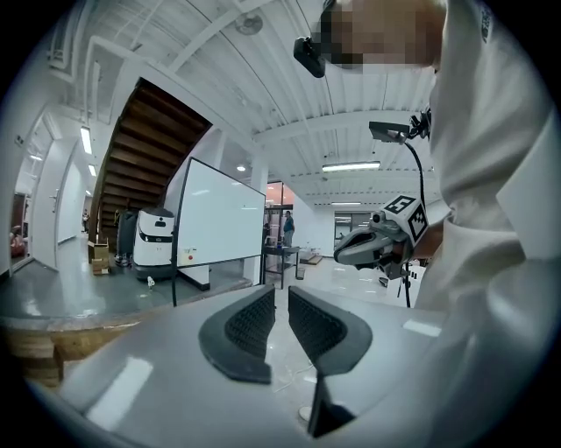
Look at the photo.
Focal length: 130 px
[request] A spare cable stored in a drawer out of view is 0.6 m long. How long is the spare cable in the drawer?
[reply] The spare cable is 0.6 m long.
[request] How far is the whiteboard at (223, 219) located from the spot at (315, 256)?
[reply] 5.02 meters
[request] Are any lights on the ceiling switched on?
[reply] Yes, some of the ceiling lights are on.
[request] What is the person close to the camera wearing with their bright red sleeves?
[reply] The sleeves are pale, not red.
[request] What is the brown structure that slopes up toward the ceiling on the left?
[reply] It is a staircase seen from below.
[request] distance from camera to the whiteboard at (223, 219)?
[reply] 1.28 meters
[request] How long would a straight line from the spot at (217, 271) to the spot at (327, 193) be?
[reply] 4.68 meters
